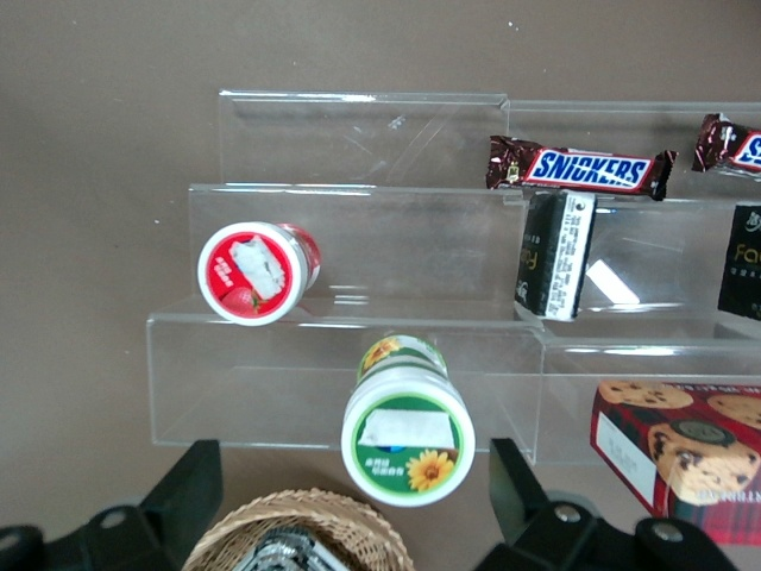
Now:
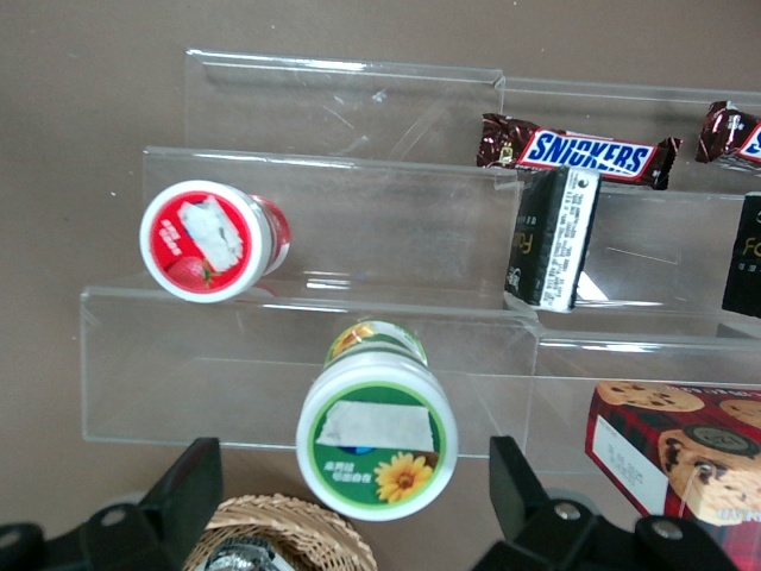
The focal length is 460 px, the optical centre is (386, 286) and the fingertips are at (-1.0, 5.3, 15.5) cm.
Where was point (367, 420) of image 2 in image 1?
[399, 425]
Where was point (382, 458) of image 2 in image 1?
[412, 455]
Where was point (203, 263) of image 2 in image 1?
[252, 292]
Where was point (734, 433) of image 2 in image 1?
[714, 426]
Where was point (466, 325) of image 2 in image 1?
[480, 336]
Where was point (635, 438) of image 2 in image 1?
[630, 432]
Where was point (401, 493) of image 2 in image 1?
[428, 483]
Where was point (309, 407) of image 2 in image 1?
[351, 415]
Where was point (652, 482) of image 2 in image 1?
[643, 469]
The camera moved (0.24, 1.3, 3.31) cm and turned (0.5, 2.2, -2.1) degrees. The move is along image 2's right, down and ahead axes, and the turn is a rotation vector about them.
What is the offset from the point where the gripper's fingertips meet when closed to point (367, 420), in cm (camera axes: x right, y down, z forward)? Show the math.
Same point in image 1: (399, 425)
Lens distortion: small
Without the rotation = (399, 425) rotated by (-0.5, -2.2, 2.1) degrees = (376, 429)
Parallax in x = 376 - 367 = 9 px, too small to triangulate
Depth by eye ~ 15.0 cm
Right of the camera = (x - centre x) * depth / focal length = (367 - 386) * 15.0 / 460 = -0.6 cm
Down from the camera = (y - centre y) * depth / focal length = (420 - 286) * 15.0 / 460 = 4.4 cm
Offset = (right, down, depth) - fingertips = (-0.6, 4.4, 15.0) - (-1.0, 5.3, 15.5) = (0.4, -0.9, -0.5) cm
Would closing now pinch that exact spot? yes
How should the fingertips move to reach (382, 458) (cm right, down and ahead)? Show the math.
Same point in image 1: (412, 455)
Lens distortion: small
Without the rotation = (412, 455) rotated by (-0.5, -2.2, 2.1) degrees = (388, 460)
Parallax in x = 388 - 382 = 6 px, too small to triangulate
Depth by eye ~ 15.1 cm
Right of the camera = (x - centre x) * depth / focal length = (382 - 386) * 15.1 / 460 = -0.1 cm
Down from the camera = (y - centre y) * depth / focal length = (458 - 286) * 15.1 / 460 = 5.6 cm
Offset = (right, down, depth) - fingertips = (-0.1, 5.6, 15.1) - (-1.0, 5.3, 15.5) = (0.9, 0.3, -0.4) cm
Would closing now pinch that exact spot? yes
